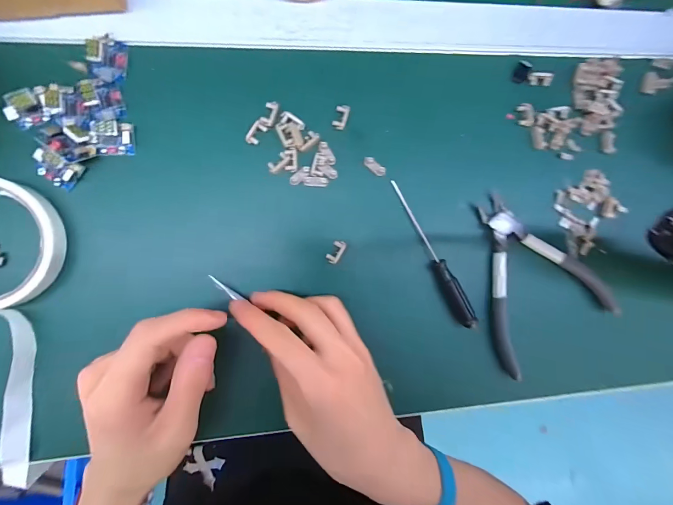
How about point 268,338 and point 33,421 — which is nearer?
point 268,338

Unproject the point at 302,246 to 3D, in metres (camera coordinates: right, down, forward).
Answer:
(-0.036, -0.007, 0.348)

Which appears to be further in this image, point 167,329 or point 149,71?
point 149,71

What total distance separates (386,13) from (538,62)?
137mm

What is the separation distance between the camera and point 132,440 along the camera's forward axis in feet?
0.600

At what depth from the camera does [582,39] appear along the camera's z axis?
0.978 feet

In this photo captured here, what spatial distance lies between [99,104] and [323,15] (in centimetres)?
18.4

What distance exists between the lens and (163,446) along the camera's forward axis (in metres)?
0.189

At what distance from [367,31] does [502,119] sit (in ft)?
0.453

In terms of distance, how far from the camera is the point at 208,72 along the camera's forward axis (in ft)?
0.901

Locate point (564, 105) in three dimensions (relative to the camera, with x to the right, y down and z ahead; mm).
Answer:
(199, -129, 289)

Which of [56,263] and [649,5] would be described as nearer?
[56,263]

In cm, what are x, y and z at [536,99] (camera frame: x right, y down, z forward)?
(17.2, -13.2, 28.6)

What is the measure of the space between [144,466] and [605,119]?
0.433 meters

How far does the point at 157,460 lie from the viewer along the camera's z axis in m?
0.191

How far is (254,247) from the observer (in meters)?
0.337

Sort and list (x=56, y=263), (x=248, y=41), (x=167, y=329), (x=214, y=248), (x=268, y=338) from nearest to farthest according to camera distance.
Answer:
1. (x=167, y=329)
2. (x=268, y=338)
3. (x=56, y=263)
4. (x=248, y=41)
5. (x=214, y=248)

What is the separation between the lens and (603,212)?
0.970 feet

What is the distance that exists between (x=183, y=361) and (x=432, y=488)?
202 millimetres

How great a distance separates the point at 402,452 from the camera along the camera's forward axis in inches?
9.57

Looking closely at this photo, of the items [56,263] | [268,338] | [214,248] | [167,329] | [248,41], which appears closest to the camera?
[167,329]

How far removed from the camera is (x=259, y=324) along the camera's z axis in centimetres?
21.7

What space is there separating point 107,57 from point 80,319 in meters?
0.198
